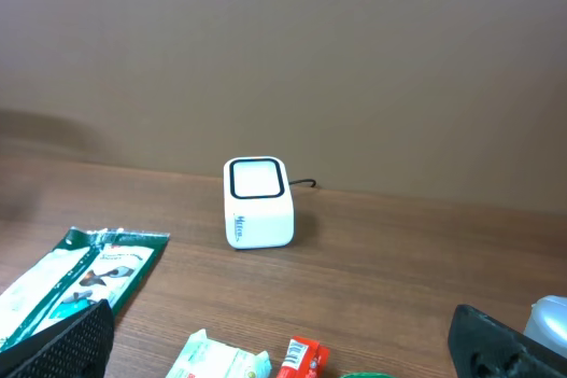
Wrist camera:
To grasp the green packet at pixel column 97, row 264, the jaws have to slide left.
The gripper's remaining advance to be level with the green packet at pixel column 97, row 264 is 26.0 centimeters.
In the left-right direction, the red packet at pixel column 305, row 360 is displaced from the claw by 1.7 centimeters right.
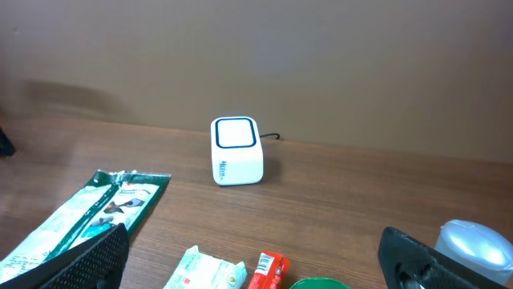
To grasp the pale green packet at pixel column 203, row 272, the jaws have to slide left.
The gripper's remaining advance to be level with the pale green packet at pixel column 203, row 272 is 11.3 centimeters.
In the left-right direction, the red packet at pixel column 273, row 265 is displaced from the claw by 2.0 centimeters right.
